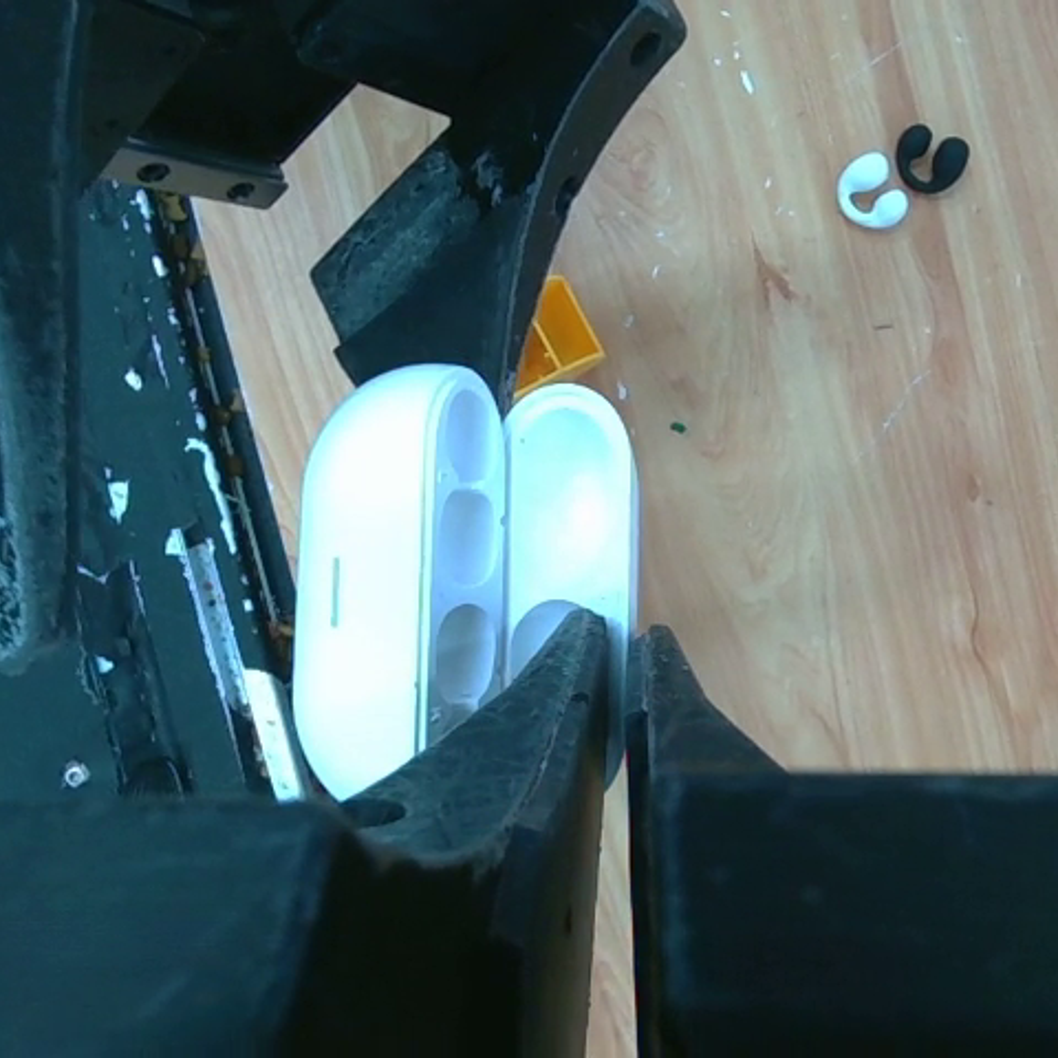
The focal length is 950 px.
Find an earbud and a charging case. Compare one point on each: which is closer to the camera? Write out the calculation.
Earbud: pixel (862, 175), depth ≈ 34.9 cm
Charging case: pixel (468, 505), depth ≈ 13.8 cm
Comparison: 13.8 < 34.9
Closer to the camera: charging case
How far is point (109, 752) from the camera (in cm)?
34.7
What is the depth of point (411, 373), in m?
0.137
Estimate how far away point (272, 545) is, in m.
0.355
